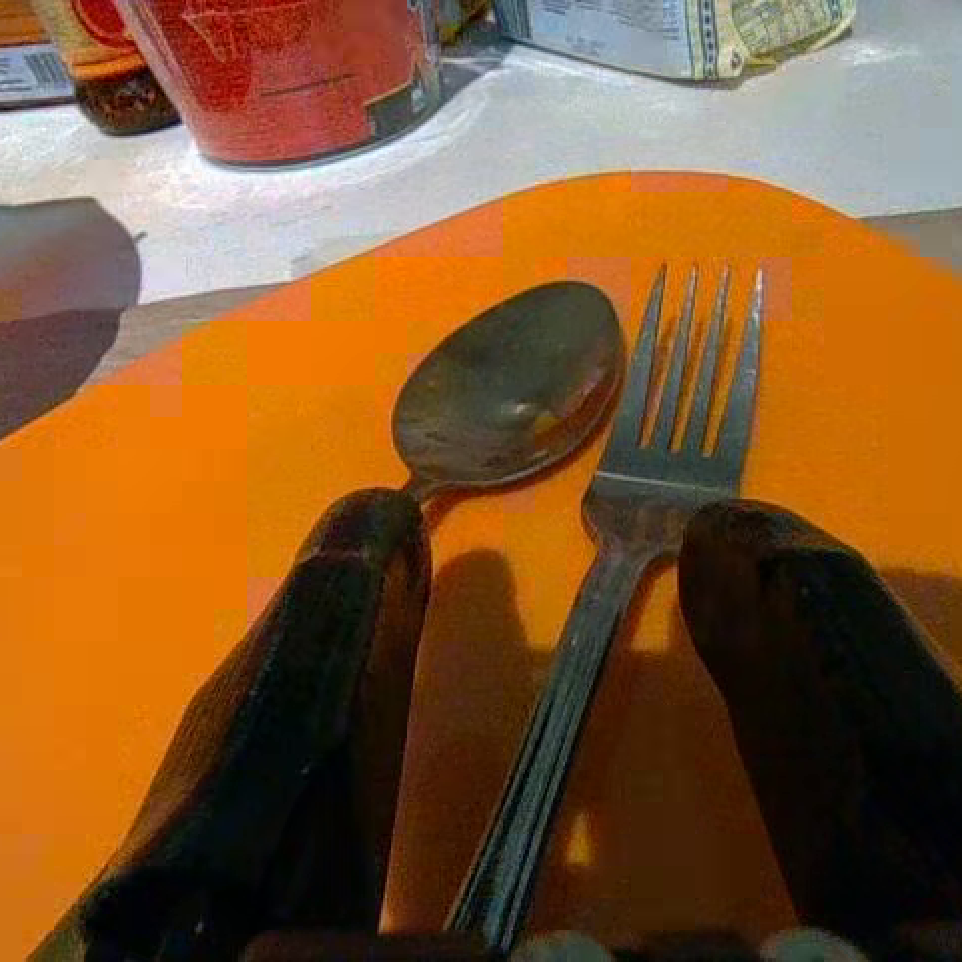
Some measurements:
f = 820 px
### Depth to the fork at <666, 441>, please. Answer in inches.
5.3 inches

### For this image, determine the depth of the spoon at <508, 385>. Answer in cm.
14.1 centimetres

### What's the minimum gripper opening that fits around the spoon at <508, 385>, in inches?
1.8 inches

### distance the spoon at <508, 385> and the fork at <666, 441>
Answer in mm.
29 millimetres

